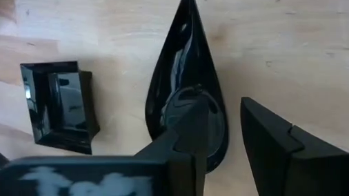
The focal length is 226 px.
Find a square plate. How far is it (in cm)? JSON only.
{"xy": [57, 103], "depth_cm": 16.9}
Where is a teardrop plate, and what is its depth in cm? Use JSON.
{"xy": [185, 66], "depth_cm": 10.8}
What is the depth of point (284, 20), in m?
0.10
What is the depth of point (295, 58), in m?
0.10
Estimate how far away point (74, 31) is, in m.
0.16
